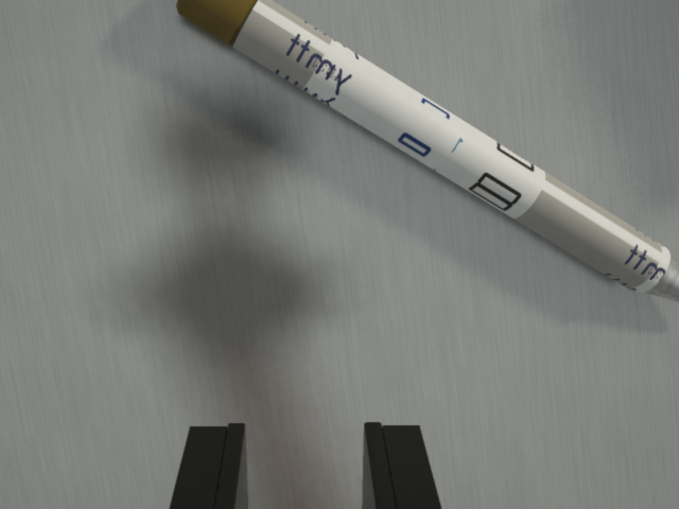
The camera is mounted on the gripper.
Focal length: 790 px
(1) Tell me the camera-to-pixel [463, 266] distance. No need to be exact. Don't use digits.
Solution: eight inches
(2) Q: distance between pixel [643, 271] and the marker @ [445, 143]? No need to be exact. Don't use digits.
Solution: two inches
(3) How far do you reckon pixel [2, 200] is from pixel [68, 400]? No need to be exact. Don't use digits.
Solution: two inches
